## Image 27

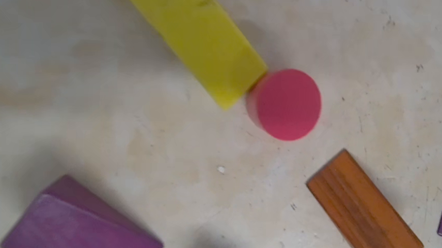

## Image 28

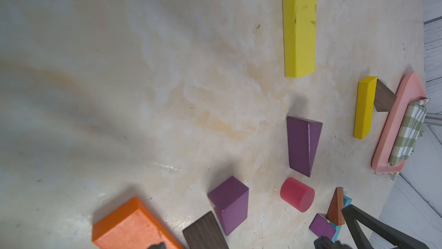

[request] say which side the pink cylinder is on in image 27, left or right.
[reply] right
